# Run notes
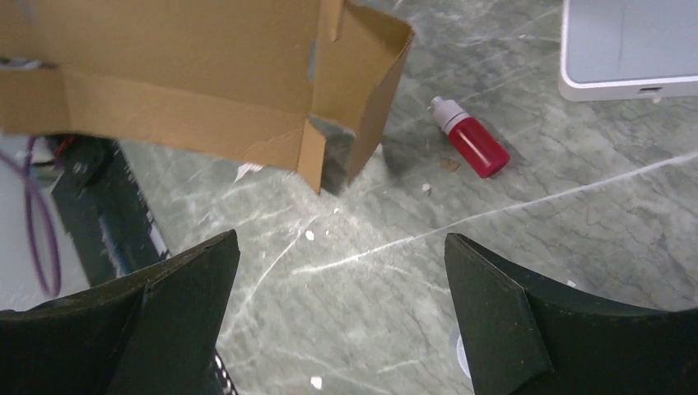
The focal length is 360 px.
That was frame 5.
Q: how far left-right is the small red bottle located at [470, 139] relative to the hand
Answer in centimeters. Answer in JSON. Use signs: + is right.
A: {"right_cm": 7.2}
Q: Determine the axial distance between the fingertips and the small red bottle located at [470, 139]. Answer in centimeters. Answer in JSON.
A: {"result_cm": 7.6}
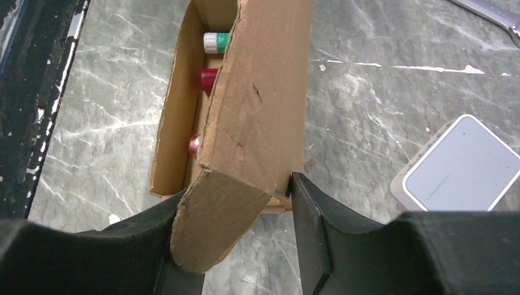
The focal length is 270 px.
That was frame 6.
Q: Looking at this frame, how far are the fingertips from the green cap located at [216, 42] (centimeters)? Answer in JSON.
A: {"result_cm": 16.2}
